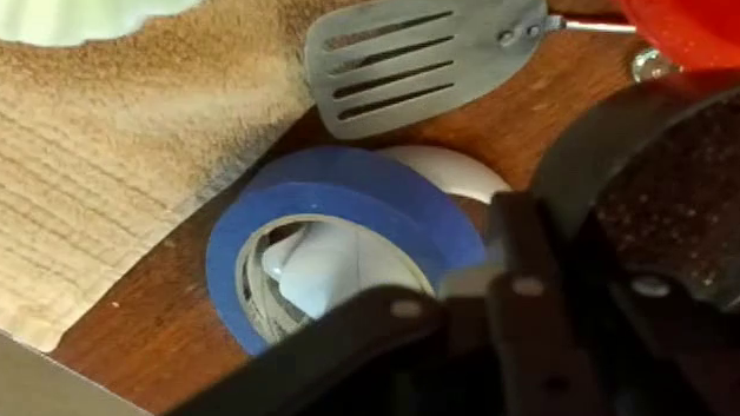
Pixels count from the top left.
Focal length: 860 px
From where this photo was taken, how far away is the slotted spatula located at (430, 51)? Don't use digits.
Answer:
Eleven inches
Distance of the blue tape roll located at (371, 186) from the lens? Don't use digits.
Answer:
Eleven inches
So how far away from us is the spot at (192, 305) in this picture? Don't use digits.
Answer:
Fifteen inches
